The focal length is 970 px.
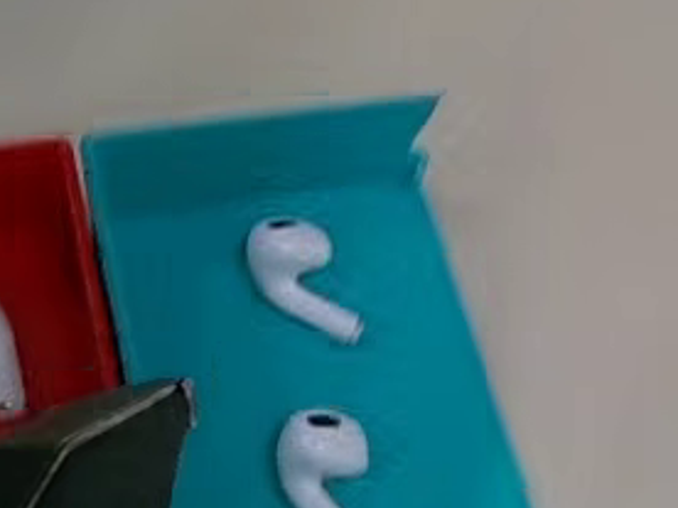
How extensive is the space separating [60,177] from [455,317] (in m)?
0.10

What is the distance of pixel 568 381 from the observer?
23.8cm

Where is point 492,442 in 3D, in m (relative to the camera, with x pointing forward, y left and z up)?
(0.227, -0.037, -0.044)

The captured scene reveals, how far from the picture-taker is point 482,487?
0.22 meters

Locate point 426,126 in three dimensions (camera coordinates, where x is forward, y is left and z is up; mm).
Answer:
(259, -24, 34)

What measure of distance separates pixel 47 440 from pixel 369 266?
16.3cm

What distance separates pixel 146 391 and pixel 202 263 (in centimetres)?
13.2

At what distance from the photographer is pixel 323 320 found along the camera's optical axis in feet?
0.75

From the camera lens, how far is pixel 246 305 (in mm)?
229

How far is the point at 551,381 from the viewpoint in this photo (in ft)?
0.78

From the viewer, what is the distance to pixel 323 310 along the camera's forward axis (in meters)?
0.23

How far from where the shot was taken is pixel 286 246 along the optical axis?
8.97 inches

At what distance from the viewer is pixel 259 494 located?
0.21 metres

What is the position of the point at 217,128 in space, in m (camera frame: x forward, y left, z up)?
(0.217, 0.025, 0.027)

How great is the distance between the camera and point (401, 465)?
220 mm
